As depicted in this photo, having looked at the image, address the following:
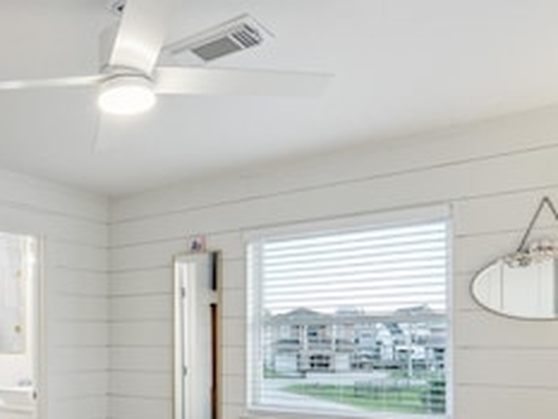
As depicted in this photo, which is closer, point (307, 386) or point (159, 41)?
point (159, 41)

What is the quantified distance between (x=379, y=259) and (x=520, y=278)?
2.36 ft

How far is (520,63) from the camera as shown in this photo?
322cm

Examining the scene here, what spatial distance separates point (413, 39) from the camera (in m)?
2.88

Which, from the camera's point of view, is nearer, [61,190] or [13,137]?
[13,137]

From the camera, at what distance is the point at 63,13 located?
230cm

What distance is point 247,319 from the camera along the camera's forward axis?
4.35 metres

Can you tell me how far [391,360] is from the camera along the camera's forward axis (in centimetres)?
398

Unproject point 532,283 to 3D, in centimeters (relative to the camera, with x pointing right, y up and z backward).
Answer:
(114, -39, -364)

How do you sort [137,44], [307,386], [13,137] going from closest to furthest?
[137,44]
[13,137]
[307,386]

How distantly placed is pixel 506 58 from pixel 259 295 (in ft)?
6.38

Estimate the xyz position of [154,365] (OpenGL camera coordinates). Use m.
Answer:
(-0.86, -1.09, -4.56)

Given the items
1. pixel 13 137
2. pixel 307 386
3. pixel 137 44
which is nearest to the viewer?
pixel 137 44

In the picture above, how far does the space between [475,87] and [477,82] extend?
0.19ft

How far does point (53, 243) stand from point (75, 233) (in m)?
0.24

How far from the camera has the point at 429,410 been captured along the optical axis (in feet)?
12.6

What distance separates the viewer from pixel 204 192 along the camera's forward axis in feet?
15.1

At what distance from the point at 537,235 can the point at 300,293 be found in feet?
4.14

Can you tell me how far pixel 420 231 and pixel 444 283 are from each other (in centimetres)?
32

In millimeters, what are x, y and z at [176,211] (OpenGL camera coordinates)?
(-725, -17, -4686)

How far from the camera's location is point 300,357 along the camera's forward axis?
4.22 m

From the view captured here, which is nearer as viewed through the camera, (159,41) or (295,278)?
(159,41)

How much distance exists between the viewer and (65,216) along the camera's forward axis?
14.9 ft
